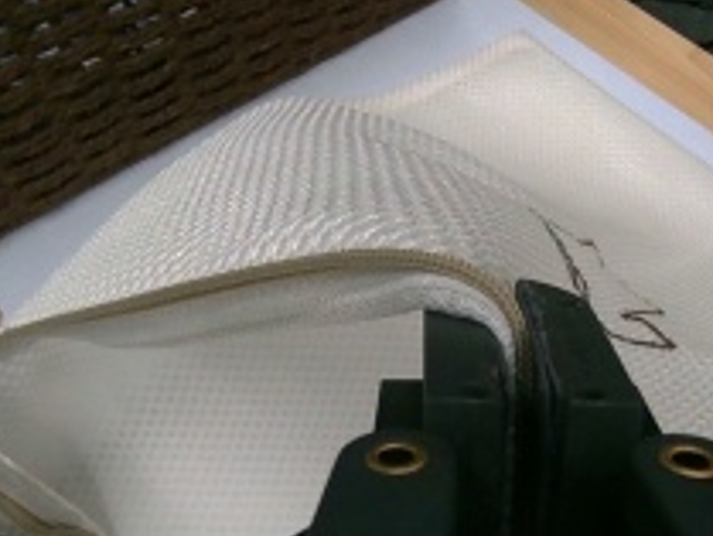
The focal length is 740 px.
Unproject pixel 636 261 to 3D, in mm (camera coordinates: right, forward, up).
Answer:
(120, 308, 3)

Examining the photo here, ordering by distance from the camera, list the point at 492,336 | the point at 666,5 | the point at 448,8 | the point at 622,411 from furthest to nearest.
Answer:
the point at 666,5 → the point at 448,8 → the point at 492,336 → the point at 622,411

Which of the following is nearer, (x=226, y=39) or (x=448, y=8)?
(x=226, y=39)

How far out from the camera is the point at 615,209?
0.324 meters

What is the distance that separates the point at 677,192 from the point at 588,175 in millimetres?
41

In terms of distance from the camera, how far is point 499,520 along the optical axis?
0.263 ft

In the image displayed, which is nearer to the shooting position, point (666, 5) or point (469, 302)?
point (469, 302)

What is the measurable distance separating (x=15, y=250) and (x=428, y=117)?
0.184 m

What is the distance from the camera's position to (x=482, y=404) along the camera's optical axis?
0.080 metres

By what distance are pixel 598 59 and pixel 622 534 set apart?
35.8 cm

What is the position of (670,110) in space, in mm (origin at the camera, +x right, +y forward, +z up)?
(163, 374, 81)

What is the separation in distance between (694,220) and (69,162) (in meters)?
0.264

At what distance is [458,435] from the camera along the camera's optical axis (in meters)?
0.080

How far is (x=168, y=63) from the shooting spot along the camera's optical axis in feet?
1.010

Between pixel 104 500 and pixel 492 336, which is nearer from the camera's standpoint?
pixel 492 336

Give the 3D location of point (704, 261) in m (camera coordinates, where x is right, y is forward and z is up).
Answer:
(0.152, 0.310, 0.003)

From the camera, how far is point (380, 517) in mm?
63

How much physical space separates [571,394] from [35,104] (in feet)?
0.835

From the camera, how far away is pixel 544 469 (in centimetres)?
8.0

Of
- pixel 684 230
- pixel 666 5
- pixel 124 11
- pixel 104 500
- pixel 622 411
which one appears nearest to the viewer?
pixel 622 411

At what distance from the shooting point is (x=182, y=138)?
34.1 cm

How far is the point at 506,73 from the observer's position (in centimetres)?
36.8

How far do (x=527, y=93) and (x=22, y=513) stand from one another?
275 mm
